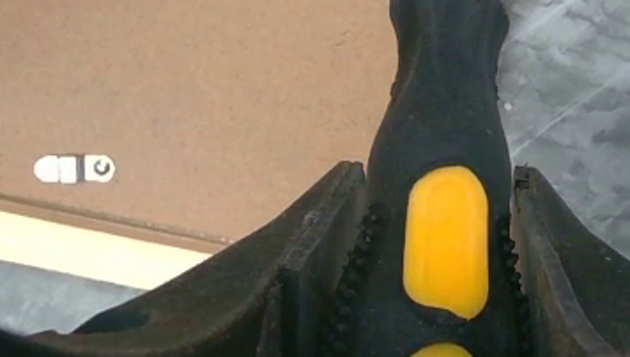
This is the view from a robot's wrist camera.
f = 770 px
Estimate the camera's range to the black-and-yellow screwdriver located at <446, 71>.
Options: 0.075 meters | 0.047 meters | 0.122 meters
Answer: 0.122 meters
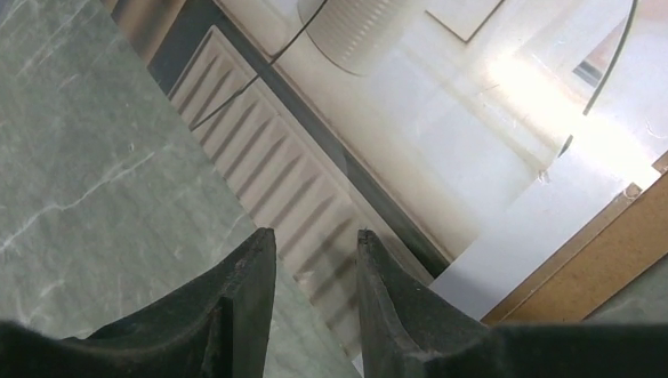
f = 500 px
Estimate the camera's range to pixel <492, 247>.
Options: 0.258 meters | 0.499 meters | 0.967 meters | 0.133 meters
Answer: 0.133 meters
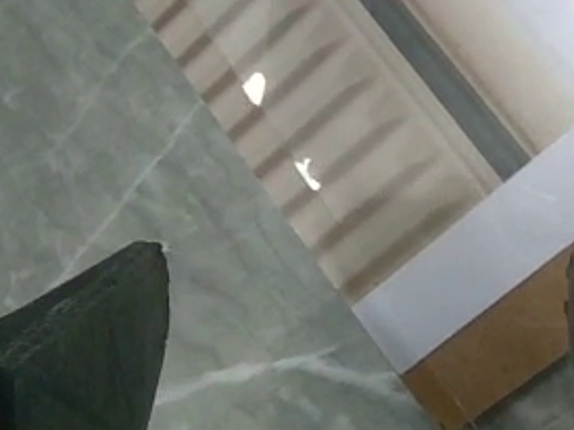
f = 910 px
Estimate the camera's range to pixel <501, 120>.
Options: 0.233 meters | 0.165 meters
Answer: 0.165 meters
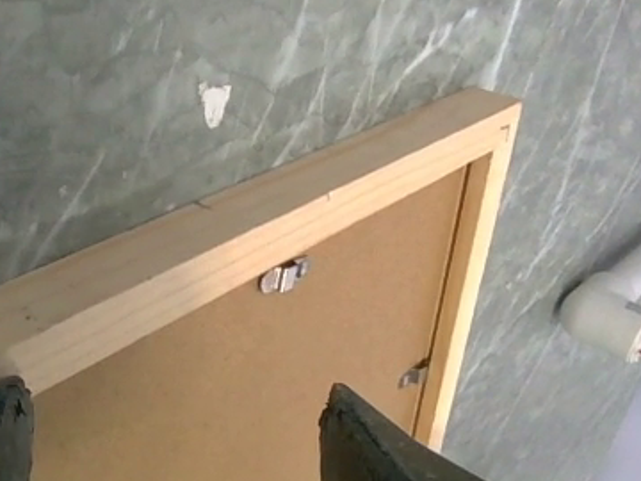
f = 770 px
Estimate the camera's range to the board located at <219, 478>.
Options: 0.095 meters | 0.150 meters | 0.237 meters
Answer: 0.237 meters
